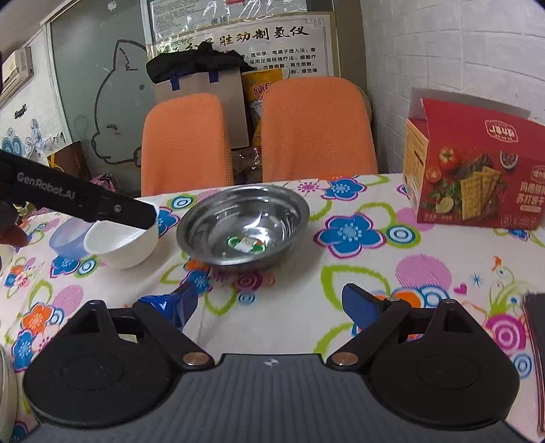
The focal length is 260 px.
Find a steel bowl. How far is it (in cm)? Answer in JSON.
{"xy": [243, 226], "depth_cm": 31.2}
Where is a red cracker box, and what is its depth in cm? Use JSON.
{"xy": [477, 170], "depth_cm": 22.5}
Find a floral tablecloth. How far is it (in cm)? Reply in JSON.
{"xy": [358, 269], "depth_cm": 24.6}
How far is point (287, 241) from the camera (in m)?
0.231
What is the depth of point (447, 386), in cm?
3.8
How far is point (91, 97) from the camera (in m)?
1.159
